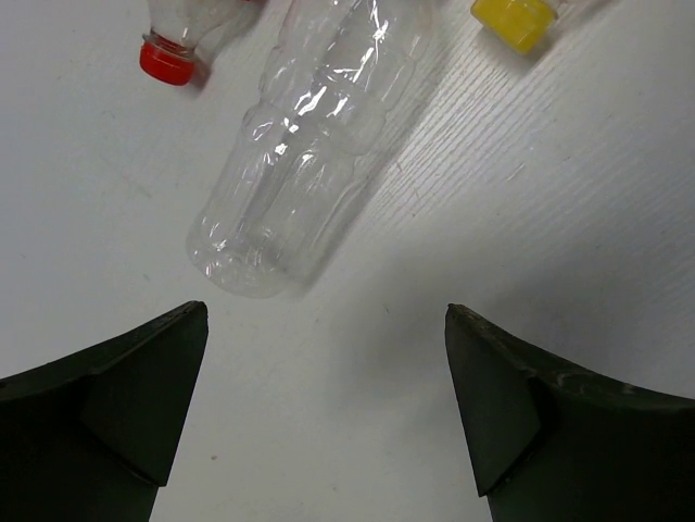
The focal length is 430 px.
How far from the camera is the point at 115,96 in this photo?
11.94 inches

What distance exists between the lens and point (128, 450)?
0.096 meters

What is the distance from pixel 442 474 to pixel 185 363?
8.01 inches

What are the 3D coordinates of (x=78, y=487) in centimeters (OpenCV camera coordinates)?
(-4.8, 4.1, 7.8)

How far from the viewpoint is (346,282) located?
0.264 meters

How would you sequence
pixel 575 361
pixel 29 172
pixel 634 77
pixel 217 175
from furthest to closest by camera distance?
pixel 29 172, pixel 217 175, pixel 575 361, pixel 634 77

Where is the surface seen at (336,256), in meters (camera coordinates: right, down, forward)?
(-0.002, -0.006, 0.263)

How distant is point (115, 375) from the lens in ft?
0.296

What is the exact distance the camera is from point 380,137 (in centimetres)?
23.8

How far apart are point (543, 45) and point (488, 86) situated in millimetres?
29

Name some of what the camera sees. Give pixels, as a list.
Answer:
- plain clear bottle [316, 143]

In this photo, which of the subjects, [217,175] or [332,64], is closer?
[332,64]

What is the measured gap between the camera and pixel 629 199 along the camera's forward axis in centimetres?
20.0

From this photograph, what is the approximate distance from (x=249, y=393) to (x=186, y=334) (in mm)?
196

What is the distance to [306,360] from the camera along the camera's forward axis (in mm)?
287

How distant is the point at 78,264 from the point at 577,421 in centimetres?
38.4

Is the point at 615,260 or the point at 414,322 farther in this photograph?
the point at 414,322

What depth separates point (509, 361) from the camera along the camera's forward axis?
0.092 metres
